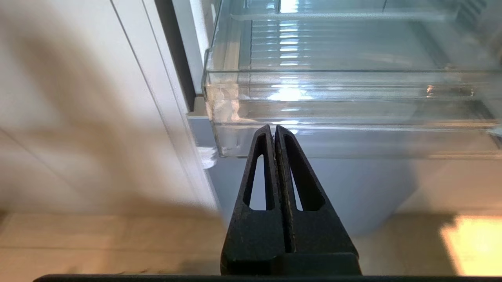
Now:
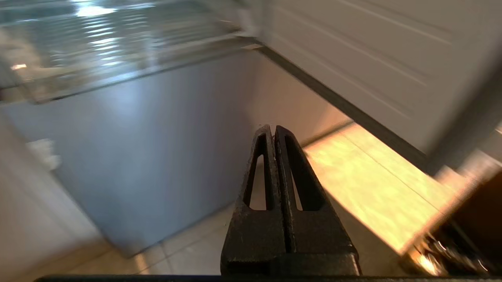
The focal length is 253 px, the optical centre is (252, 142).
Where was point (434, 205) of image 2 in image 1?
out of view
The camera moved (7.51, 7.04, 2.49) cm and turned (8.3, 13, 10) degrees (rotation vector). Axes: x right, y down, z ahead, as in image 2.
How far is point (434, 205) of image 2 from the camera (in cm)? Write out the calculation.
Same point in image 1: out of view, so can't triangulate
Estimated depth ≈ 116.1 cm
